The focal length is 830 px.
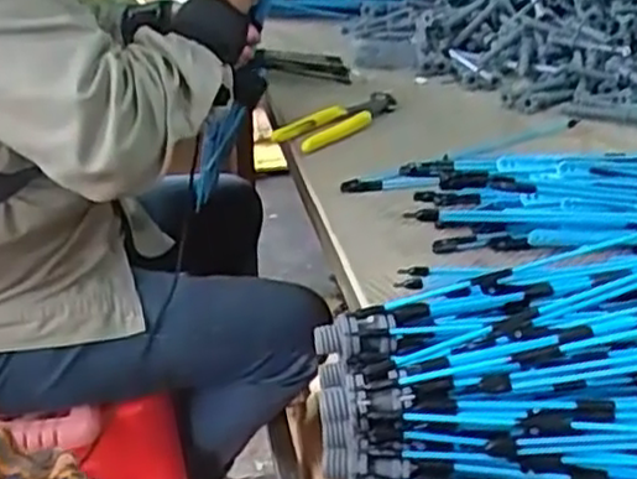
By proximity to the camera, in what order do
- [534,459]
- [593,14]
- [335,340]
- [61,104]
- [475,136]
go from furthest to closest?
[593,14] > [475,136] > [61,104] > [335,340] > [534,459]

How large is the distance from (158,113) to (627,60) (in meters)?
0.55

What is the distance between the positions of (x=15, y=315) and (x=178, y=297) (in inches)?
6.88

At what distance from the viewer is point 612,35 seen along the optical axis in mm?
948

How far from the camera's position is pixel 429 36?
1042 millimetres

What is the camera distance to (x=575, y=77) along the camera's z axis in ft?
3.00

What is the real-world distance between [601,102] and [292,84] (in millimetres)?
335

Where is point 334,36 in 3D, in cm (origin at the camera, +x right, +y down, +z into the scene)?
(2.2, -27.2, 110.7)

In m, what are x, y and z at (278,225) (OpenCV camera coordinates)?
(-0.113, -0.039, 2.352)

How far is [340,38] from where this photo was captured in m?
1.10

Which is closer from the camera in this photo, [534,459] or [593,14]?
[534,459]

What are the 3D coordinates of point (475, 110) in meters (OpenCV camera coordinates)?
(0.167, -0.137, 0.877)

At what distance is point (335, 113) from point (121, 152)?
0.25m

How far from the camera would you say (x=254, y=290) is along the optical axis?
946 mm

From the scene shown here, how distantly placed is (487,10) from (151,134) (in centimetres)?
56.4

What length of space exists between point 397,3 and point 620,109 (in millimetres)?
393

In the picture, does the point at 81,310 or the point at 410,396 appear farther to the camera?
the point at 81,310

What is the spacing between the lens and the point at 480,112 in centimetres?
87.1

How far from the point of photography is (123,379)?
879mm

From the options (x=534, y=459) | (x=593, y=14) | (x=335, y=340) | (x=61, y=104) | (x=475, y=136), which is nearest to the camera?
(x=534, y=459)

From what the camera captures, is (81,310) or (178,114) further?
(81,310)

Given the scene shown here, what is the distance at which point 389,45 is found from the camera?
1072 millimetres

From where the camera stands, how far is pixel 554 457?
33.0cm
